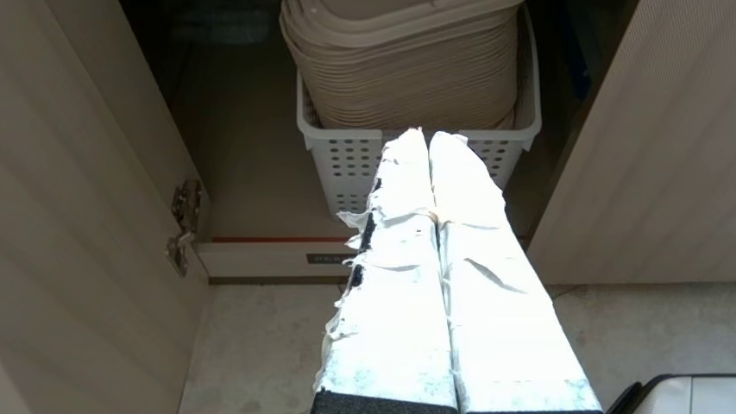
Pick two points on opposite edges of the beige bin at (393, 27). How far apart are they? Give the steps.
Actual size ≈ 23.0 cm
Edges: (281, 27), (516, 27)
Size in the image = 516 - 281 = 235 px
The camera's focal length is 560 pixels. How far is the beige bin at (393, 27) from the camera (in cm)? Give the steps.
Distance = focal length * actual size / size in the image = 560 * 23.0 / 235 = 54.8 cm
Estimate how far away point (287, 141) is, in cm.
83.3
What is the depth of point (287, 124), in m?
0.853
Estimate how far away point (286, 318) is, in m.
0.761
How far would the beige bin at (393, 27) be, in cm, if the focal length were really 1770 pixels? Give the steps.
Distance = focal length * actual size / size in the image = 1770 * 23.0 / 235 = 173.2 cm
